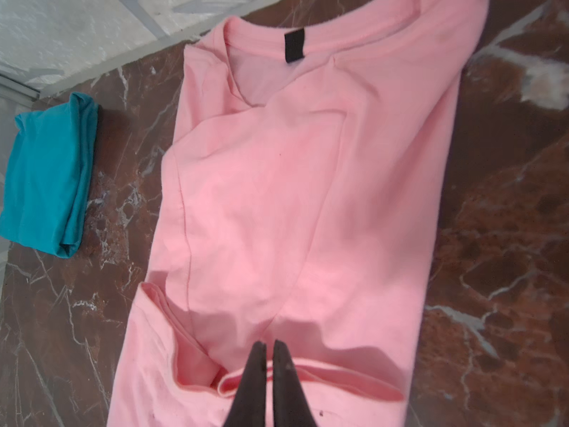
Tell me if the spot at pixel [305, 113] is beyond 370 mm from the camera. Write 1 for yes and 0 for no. 0
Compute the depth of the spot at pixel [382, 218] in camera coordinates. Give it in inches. ~5.6 in
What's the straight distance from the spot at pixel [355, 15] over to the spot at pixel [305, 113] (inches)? ~2.7 in
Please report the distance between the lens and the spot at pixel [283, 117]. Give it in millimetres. ~175 mm
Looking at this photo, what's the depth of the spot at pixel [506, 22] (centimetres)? ~13.9 cm
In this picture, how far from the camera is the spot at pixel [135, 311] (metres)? ~0.210 m
